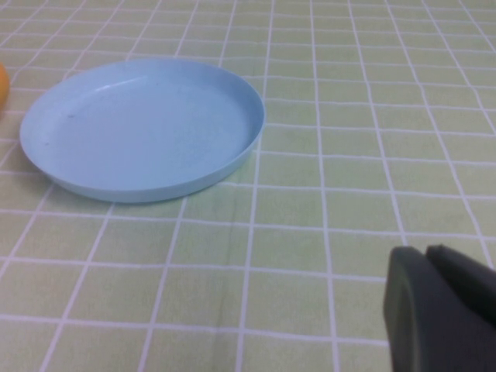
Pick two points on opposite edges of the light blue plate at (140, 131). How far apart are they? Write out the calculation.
Physical size: about 17.9 cm
Edge pixels: (23, 148), (264, 113)
Size in pixels = sqrt((264 - 23)^2 + (148 - 113)^2) = 244 px
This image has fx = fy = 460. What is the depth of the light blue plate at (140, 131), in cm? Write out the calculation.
Distance = focal length * physical size / size in pixels = 460 * 17.9 / 244 = 33.7 cm
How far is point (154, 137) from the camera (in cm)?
36.7
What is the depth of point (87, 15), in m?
0.541
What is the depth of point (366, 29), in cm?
52.4
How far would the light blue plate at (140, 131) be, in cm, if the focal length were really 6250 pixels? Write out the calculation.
Distance = focal length * physical size / size in pixels = 6250 * 17.9 / 244 = 458.5 cm
